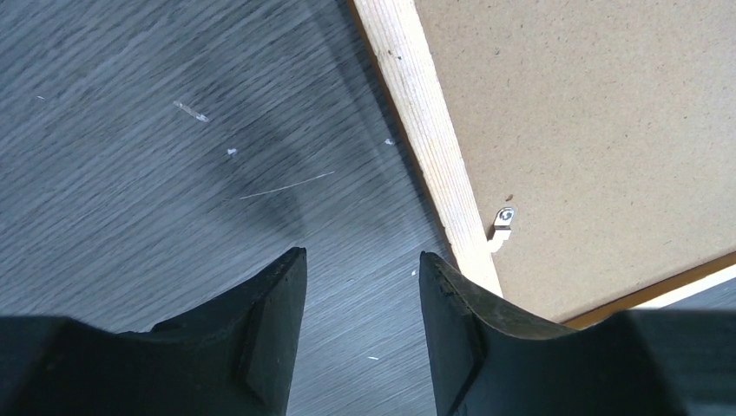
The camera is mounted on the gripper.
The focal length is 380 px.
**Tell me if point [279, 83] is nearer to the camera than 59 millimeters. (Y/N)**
N

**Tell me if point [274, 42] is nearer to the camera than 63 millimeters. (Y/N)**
N

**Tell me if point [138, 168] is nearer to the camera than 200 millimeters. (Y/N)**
Y

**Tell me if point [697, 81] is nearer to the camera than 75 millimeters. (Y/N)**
N

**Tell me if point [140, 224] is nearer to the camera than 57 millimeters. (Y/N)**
N

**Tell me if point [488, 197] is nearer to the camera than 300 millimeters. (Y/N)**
Y

